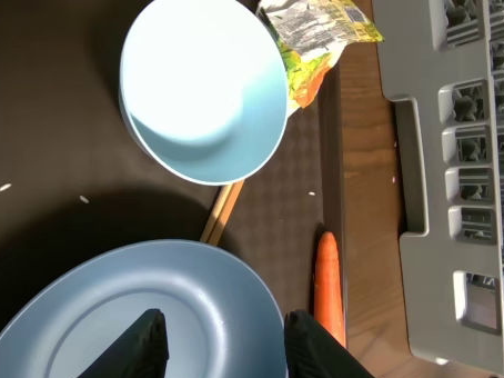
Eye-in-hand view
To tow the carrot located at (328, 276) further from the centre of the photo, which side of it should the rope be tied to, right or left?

Right

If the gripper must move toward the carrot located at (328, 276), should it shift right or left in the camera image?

Right

